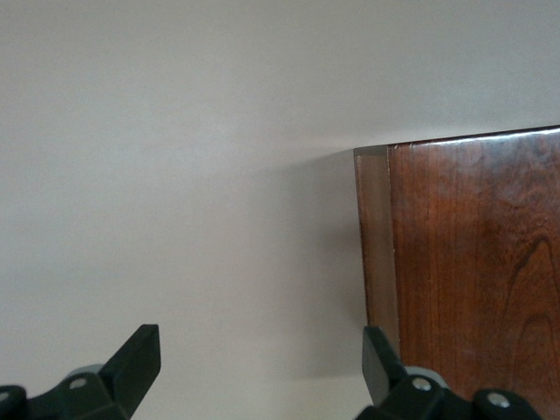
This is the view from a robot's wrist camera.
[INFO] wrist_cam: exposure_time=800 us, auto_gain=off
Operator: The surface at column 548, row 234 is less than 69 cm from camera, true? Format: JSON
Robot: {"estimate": true}
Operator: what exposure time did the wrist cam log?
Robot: The logged exposure time is 800 us.
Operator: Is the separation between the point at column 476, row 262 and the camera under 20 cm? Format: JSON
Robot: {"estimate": false}
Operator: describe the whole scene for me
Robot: A glossy reddish-brown wooden piece with straight edges sits at the right, casting a soft shadow to its left on a plain pale surface. Two black gripper fingers with visible screws poke in from the bottom. The rest of the view is empty.
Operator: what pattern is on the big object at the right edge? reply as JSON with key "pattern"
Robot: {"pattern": "wood grain"}
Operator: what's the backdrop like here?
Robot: It's a plain, smooth off-white surface.
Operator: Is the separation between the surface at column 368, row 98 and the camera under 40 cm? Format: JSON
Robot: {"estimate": false}
